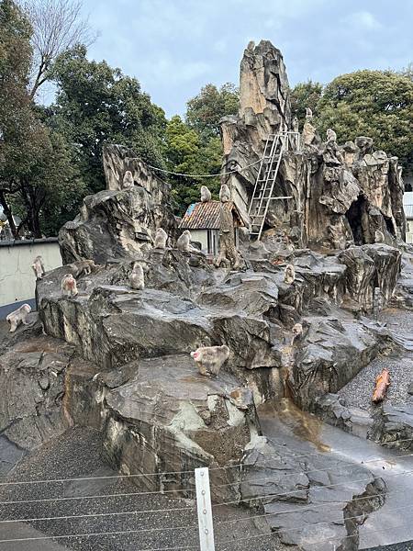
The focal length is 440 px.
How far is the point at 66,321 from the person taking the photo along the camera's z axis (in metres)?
10.9

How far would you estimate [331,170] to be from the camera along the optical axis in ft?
73.3

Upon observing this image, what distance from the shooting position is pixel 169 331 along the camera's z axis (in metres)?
9.27

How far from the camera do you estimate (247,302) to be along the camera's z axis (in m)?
11.3

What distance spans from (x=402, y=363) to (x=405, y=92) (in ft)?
103

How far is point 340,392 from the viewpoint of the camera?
1066 cm

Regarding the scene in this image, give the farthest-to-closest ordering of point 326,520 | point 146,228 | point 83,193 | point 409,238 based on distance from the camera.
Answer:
point 409,238, point 83,193, point 146,228, point 326,520

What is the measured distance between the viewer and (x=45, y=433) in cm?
928

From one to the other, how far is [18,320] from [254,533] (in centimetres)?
859

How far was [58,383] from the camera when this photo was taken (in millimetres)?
9859

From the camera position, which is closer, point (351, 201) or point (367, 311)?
point (367, 311)

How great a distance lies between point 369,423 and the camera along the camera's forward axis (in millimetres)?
8945

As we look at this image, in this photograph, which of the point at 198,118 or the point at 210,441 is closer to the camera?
the point at 210,441

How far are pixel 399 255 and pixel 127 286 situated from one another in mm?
14312

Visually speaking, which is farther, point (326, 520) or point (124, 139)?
point (124, 139)

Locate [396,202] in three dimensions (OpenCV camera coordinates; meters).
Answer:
(12.21, -4.68, 28.02)

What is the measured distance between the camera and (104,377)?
9094 mm

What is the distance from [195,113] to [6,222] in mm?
20384

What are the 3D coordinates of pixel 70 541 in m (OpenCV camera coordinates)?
(-2.02, 3.93, 6.46)

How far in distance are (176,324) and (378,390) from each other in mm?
5047

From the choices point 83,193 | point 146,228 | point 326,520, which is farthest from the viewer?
point 83,193

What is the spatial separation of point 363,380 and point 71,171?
613 inches

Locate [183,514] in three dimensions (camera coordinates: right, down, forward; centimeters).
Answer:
(-36, 370, 675)
